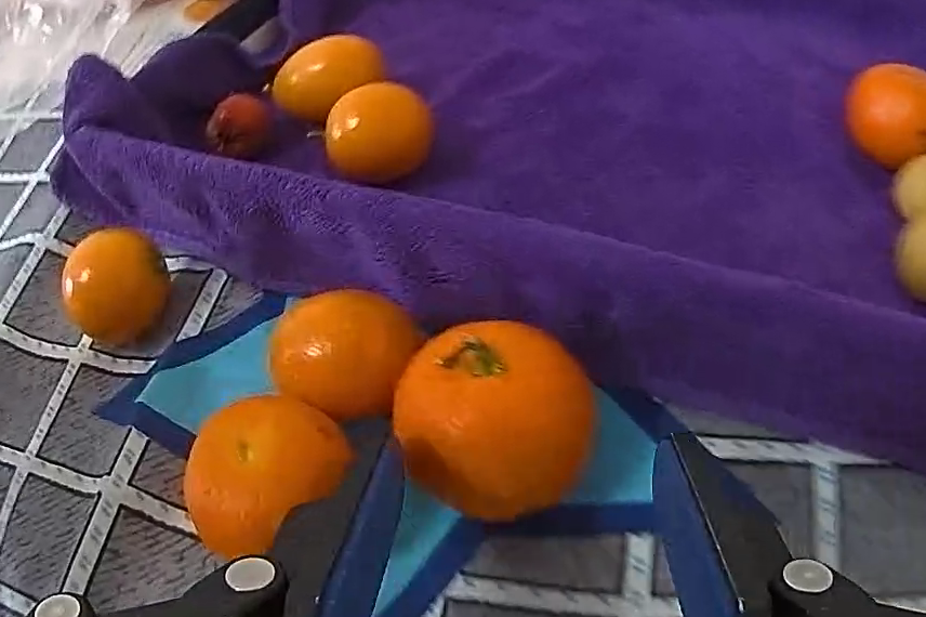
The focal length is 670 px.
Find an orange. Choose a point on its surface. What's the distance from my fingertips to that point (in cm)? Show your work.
Where the fingertips would meet: at (534, 461), depth ≈ 12.9 cm
Orange: at (493, 408), depth ≈ 12.2 cm
Ahead = object depth − fingertip depth = 12.2 − 12.9 = -0.7 cm
Right of the fingertips ≈ -0.8 cm
Down from the fingertips ≈ -1.2 cm
Total distance = √(ahead² + right² + down²) = √((-0.7)² + (-0.8)² + (-1.2)²) = 1.6 cm
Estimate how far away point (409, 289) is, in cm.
16.2
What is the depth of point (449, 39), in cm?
26.4
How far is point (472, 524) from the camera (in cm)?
13.9
